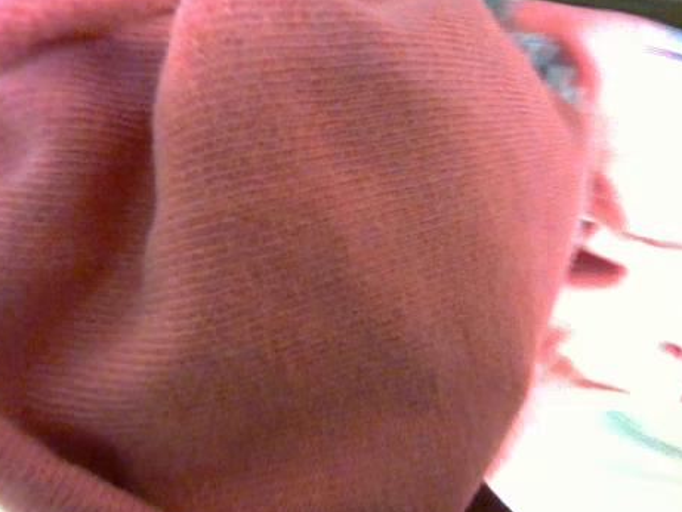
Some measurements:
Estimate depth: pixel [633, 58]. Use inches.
6.2 inches
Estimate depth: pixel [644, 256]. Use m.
0.188 metres
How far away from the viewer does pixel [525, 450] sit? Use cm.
24.4 centimetres
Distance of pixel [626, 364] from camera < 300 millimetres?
yes
